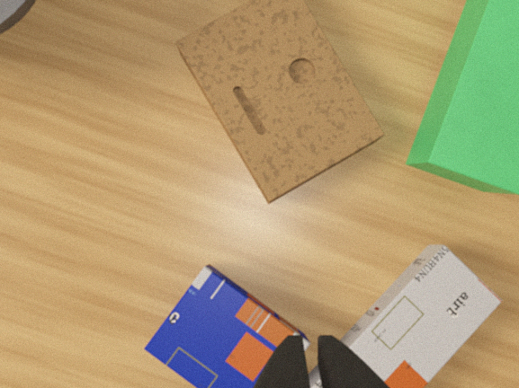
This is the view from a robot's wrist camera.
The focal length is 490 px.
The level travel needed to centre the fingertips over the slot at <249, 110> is 106 millimetres.
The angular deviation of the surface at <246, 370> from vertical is 90°.
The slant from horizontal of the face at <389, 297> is 89°.
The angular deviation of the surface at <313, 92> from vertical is 90°.
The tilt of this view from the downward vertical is 6°.
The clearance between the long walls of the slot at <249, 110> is 5 millimetres.
